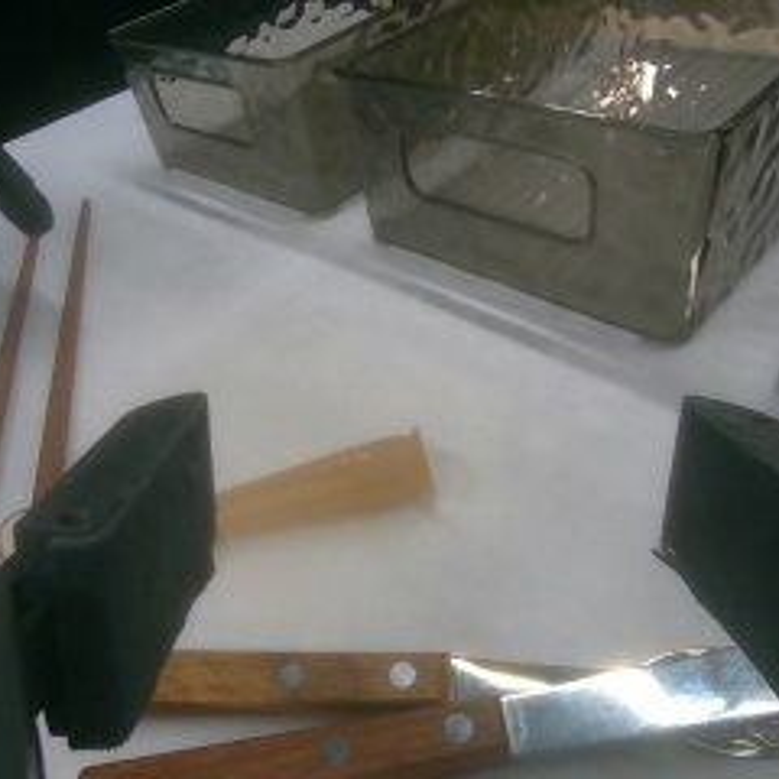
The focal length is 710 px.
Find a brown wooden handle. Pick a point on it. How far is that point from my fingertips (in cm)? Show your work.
Where the fingertips would meet: pixel (431, 430), depth ≈ 11.2 cm
Brown wooden handle: pixel (212, 683), depth ≈ 16.8 cm
Forward = object depth - fingertip depth = 16.8 - 11.2 = 5.6 cm
Right of the fingertips ≈ -4.8 cm
Down from the fingertips ≈ 6.3 cm
Straight-line distance = sqrt(forward^2 + right^2 + down^2) = sqrt(5.6^2 + (-4.8)^2 + 6.3^2) = 9.7 cm
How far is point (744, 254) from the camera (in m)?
0.249
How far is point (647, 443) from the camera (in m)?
0.214
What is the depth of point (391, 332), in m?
0.273
